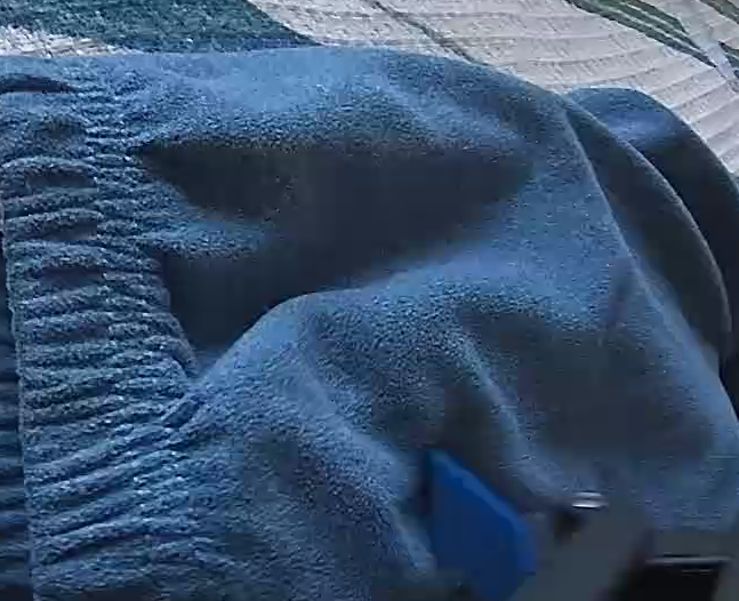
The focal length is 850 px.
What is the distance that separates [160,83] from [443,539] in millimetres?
91

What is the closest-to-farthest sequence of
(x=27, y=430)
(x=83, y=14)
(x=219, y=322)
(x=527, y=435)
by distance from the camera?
(x=27, y=430) < (x=219, y=322) < (x=527, y=435) < (x=83, y=14)

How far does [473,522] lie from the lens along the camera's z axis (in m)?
0.125

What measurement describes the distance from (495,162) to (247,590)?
0.360 feet

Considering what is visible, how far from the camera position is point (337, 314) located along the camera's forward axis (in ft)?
0.479

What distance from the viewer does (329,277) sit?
15.6 cm

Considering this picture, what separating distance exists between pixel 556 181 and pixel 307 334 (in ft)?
0.283

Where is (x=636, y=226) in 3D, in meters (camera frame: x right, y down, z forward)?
(0.071, -0.018, 0.217)

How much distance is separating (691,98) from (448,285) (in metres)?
0.277

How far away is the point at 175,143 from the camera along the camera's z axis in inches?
5.40

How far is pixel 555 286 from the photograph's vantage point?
0.595ft

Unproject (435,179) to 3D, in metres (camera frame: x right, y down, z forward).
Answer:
(0.014, -0.025, 0.176)

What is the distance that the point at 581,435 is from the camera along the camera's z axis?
175 mm

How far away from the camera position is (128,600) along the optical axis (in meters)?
0.111

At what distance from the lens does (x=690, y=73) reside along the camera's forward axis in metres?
0.394

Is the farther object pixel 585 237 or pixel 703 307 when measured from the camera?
pixel 703 307

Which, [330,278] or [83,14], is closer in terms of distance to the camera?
[330,278]
